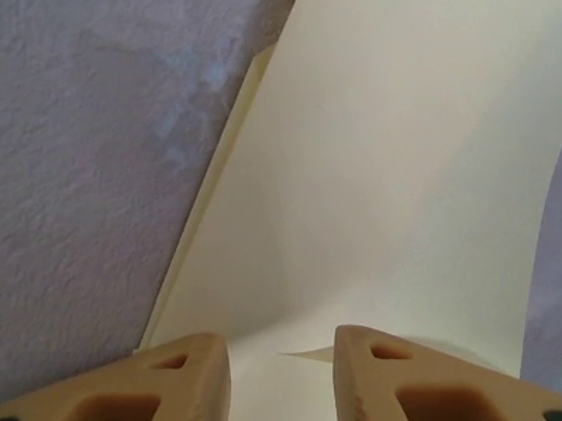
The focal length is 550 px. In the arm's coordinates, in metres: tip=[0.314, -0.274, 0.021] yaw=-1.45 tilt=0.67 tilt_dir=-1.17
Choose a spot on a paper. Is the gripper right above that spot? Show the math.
Paper: pixel (416, 127)
Spot straight below the gripper: (257, 338)
Error right in the image ≈ 0.038 m
Error up in the image ≈ 0.034 m
Image right, in the arm's axes = (cos(yaw), sin(yaw)) = (cos(-1.45), sin(-1.45)) = (0.121, -0.993)
Image up, in the arm's axes = (-sin(yaw), cos(yaw)) = (0.993, 0.121)
Move = error right · image right + error up · image up = 0.038 · (0.121, -0.993) + 0.034 · (0.993, 0.121) = (0.038, -0.034) m
Goal = tip + move = (0.314, -0.274) + (0.038, -0.034) = (0.352, -0.308) m
Length of the move = √(0.038² + (-0.034)²) = 0.051 m
Lined up (within 0.02 m)? 0.051 ≥ 0.02, so no
